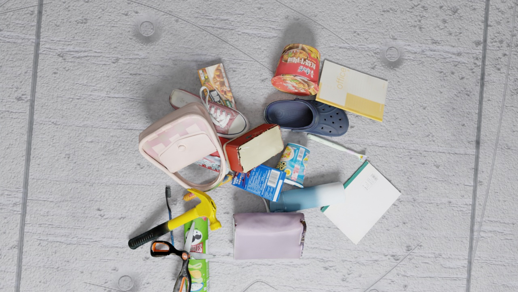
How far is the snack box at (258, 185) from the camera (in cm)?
104.2
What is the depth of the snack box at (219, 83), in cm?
108.1
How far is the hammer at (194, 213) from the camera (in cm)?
100.7
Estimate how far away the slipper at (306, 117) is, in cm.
106.9
